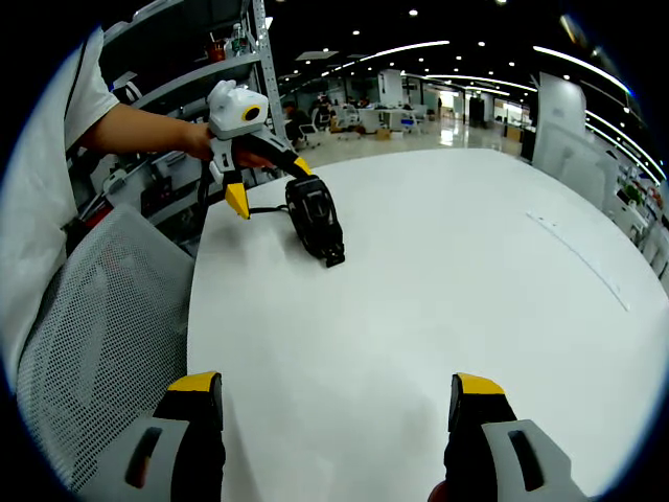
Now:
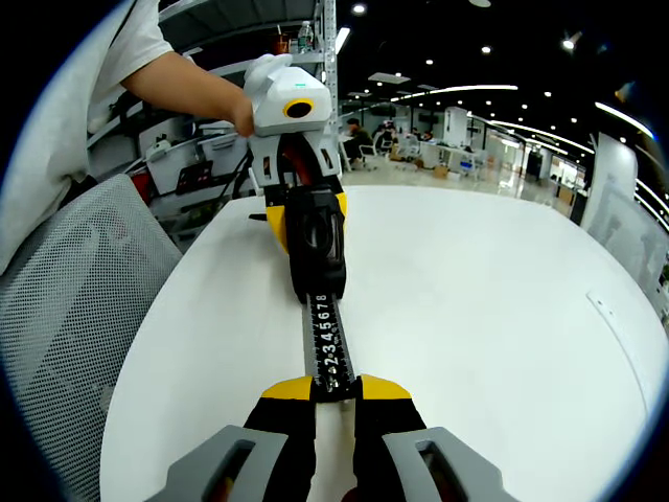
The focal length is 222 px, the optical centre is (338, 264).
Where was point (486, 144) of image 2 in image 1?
[424, 99]
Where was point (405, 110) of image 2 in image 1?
[337, 81]
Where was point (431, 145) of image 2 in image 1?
[369, 111]
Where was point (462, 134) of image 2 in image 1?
[398, 93]
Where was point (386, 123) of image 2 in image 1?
[320, 98]
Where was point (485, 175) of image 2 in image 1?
[428, 128]
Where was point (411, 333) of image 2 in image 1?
[397, 255]
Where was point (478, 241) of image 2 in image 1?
[428, 188]
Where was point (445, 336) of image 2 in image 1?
[420, 252]
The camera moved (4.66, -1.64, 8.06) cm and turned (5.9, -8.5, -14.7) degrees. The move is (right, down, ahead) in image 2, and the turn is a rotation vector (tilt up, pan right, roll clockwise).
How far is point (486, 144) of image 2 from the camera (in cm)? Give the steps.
Same point in image 1: (424, 99)
Lens distortion: too large to triangulate
Depth ≈ 394.5 cm
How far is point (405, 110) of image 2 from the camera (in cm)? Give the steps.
Same point in image 1: (337, 81)
Lens distortion: too large to triangulate
Depth ≈ 458.2 cm
